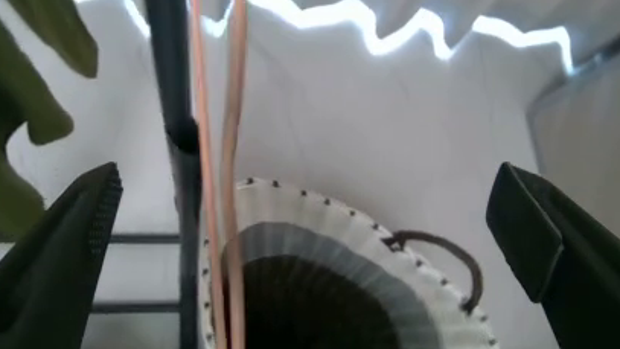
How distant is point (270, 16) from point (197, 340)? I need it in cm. 82 cm
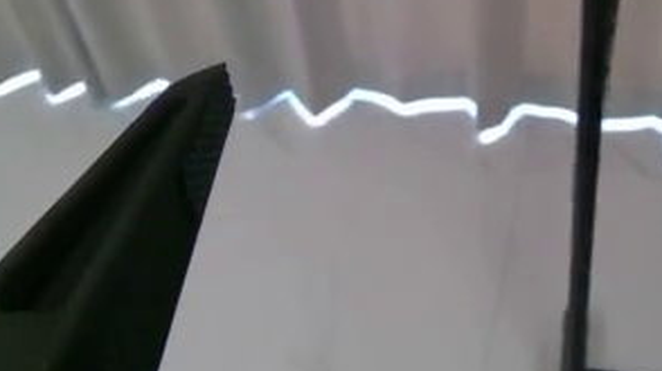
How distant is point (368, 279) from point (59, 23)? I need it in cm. 95 cm
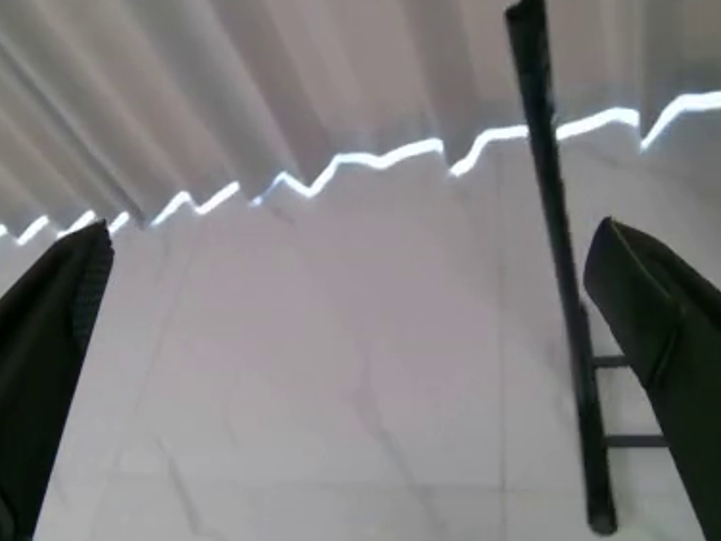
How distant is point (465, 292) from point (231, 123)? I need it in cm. 74 cm
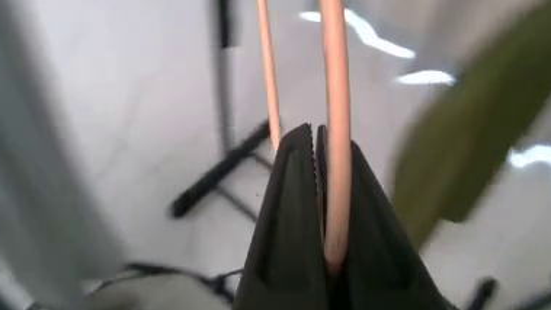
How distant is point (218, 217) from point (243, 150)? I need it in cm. 21 cm
